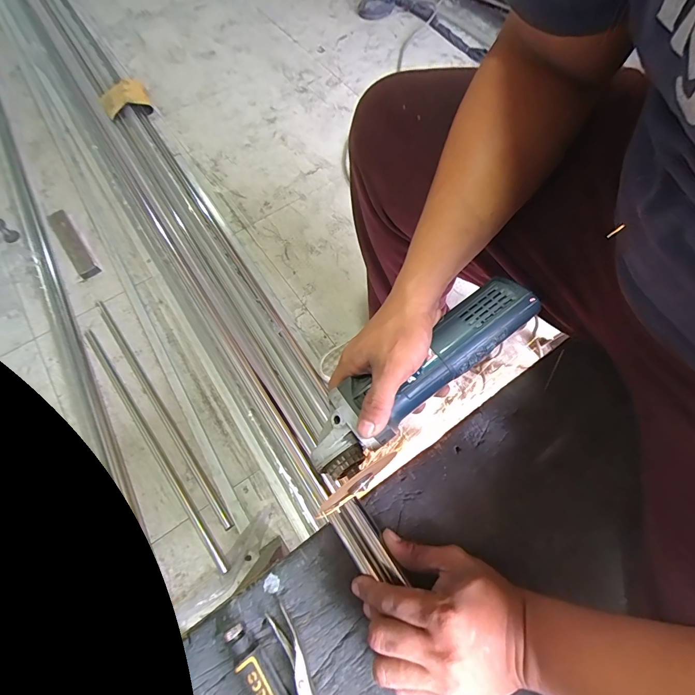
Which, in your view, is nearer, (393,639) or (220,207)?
(393,639)

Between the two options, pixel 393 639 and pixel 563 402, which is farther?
pixel 563 402

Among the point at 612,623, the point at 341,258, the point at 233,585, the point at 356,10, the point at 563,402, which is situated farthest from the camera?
the point at 356,10

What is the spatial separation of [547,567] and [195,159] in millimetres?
1334

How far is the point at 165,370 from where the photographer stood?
890 millimetres

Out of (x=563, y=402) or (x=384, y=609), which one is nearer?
(x=384, y=609)

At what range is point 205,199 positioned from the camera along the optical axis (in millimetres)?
1106

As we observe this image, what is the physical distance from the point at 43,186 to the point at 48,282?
1.210 ft

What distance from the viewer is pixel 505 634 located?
0.986ft

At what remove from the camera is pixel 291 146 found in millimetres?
1211

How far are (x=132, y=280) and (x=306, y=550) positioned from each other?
2.920ft

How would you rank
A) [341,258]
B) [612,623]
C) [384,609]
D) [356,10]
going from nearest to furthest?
[612,623]
[384,609]
[341,258]
[356,10]

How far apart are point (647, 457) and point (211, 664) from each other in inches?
17.94

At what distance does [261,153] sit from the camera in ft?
3.886

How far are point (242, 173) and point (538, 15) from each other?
3.420 ft

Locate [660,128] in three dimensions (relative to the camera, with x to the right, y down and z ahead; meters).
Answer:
(0.200, -0.140, 0.241)

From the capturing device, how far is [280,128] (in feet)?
4.063

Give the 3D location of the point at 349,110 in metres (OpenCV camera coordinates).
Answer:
(0.008, -0.786, 1.252)

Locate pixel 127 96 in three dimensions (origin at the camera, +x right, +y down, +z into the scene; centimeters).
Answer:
(-73.3, -83.5, 125.6)

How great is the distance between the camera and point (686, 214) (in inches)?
9.04

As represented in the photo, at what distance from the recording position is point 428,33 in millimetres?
1355

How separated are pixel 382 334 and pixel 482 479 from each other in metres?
0.197

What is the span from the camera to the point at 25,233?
1.057 m
